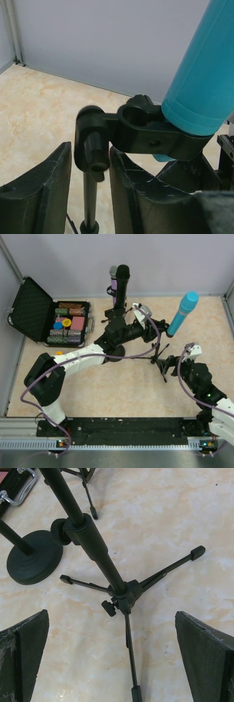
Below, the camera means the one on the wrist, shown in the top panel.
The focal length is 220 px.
### What's the lateral misalignment of the blue microphone near <226, 65> relative to the jaws?
Right by 5.3 cm.

### What's the lateral misalignment of the black clip near <154, 138> relative to the jaws?
Right by 3.3 cm.

### Find the depth of the blue microphone near <226, 65>.
8.5 cm.

